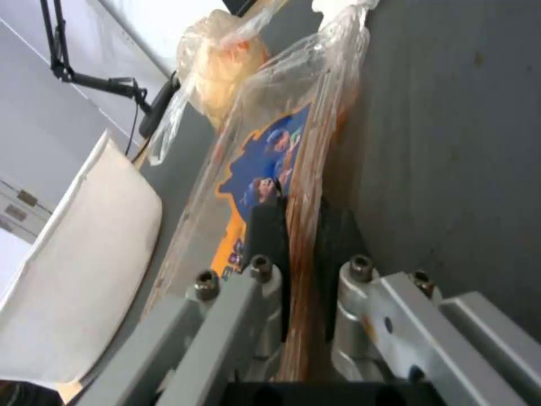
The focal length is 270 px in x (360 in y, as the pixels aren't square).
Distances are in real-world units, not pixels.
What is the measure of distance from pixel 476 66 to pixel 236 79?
0.594ft

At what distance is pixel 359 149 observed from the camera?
0.461 ft

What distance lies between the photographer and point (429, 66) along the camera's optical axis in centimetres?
13.3

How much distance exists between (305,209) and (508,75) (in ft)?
0.287

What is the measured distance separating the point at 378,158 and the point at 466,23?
0.063 meters

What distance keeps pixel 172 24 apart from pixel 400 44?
0.812 m

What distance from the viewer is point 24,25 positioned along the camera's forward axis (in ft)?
3.046

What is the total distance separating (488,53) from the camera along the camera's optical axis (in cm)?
11.4

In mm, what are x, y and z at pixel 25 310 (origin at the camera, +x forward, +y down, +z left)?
(221, 67, 198)

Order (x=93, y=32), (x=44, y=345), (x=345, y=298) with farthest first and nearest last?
(x=93, y=32)
(x=44, y=345)
(x=345, y=298)

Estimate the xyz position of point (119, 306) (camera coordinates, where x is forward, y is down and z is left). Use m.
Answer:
(0.267, 0.077, 0.148)

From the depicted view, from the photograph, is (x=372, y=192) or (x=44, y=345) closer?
(x=372, y=192)

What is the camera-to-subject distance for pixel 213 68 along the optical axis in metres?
0.245

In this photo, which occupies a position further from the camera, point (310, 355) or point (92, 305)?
point (92, 305)

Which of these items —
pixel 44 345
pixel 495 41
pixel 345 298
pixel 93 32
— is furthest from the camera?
pixel 93 32

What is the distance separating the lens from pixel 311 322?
0.113 m

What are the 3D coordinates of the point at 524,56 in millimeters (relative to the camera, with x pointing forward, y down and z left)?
(103, -41, -96)

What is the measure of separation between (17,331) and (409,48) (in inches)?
12.73

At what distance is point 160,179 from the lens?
42.4 cm

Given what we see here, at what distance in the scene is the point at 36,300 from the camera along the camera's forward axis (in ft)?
0.731

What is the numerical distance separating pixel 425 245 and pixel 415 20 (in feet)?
0.354

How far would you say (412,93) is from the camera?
5.22 inches

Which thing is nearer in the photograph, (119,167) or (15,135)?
(119,167)
